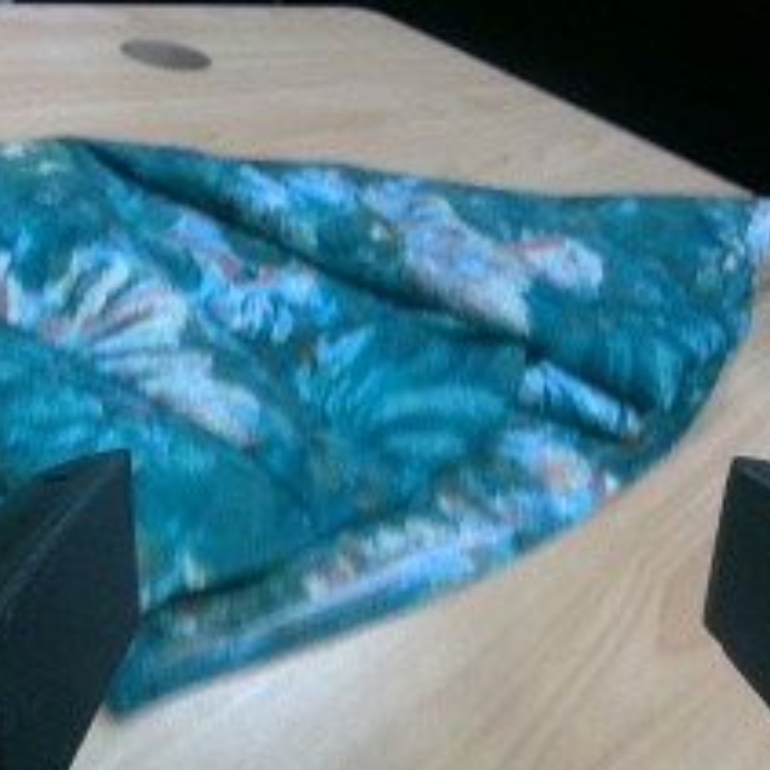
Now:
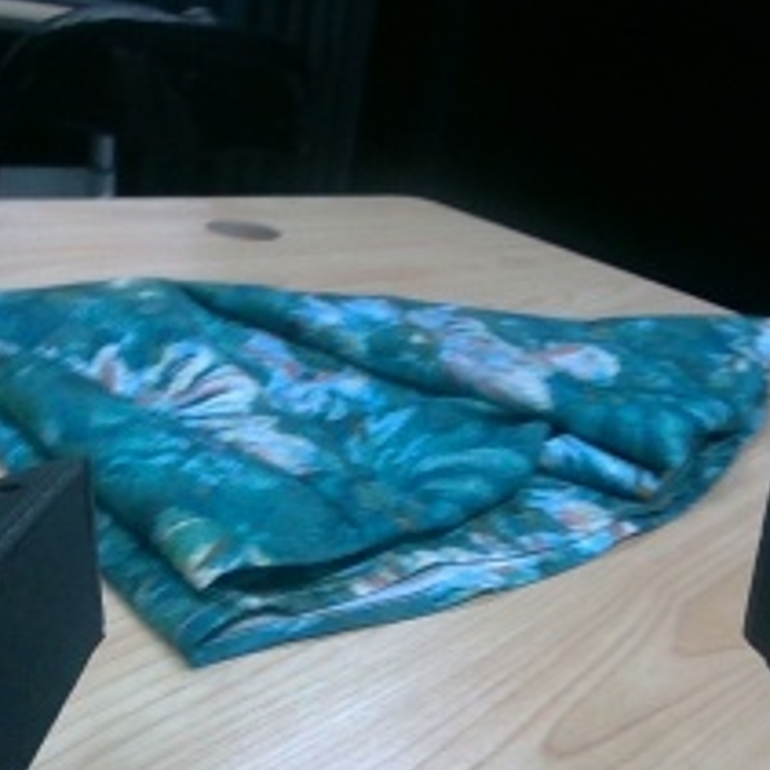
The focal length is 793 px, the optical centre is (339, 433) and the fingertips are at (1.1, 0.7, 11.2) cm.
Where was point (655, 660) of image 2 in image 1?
[639, 661]
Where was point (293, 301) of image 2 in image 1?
[229, 173]
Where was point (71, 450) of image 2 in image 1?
out of view
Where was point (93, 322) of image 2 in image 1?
out of view
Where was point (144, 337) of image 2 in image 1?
[43, 241]
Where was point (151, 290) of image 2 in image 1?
[53, 159]
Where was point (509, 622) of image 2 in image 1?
[481, 621]
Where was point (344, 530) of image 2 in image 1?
[296, 521]
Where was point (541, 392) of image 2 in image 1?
[520, 311]
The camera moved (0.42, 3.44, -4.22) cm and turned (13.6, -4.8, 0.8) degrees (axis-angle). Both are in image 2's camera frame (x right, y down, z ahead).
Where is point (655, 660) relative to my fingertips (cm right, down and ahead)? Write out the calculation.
Match in image 1: (639, 661)
Lens distortion: small
Corrected for the turn = (639, 661) rotated by (-13.6, 4.8, -0.8) degrees = (761, 893)
Disparity in y = 893 - 660 = 233 px
Pixels from centre = 893 - 433 = 460 px
Depth = (focal length * move down - pixels from centre * move ahead) / disparity = (793 * 3.44 - 460 * (-4.22)) / 233 = (2727.92 - (-1941.2)) / 233 = 4669.12 / 233 = 20.0 cm
Right of the camera = (x - centre x) * depth / focal length = (655 - 339) * 20.0 / 793 = 8.0 cm
Down from the camera = (y - centre y) * depth / focal length = (660 - 433) * 20.0 / 793 = 5.7 cm
From the fingertips = (right, down, depth) - fingertips = (8.0, 5.7, 20.0) - (1.1, 0.7, 11.2) = (6.9, 5.0, 8.8) cm
If I closed now, would that point be between the fingertips? no
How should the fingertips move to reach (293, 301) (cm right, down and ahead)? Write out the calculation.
Match in image 1: (229, 173)
Lens distortion: small
Corrected for the turn = (229, 173) rotated by (-13.6, 4.8, -0.8) degrees = (298, 372)
Disparity in y = 372 - 301 = 71 px
Pixels from centre = 372 - 433 = -61 px
Depth = (focal length * move down - pixels from centre * move ahead) / disparity = (793 * 3.44 - (-61) * (-4.22)) / 71 = (2727.92 - 257.42) / 71 = 2470.5 / 71 = 34.8 cm
Right of the camera = (x - centre x) * depth / focal length = (293 - 339) * 34.8 / 793 = -2.0 cm
Down from the camera = (y - centre y) * depth / focal length = (301 - 433) * 34.8 / 793 = -5.8 cm
From the fingertips = (right, down, depth) - fingertips = (-2.0, -5.8, 34.8) - (1.1, 0.7, 11.2) = (-3.1, -6.5, 23.6) cm
If I closed now, would that point be between the fingertips? no
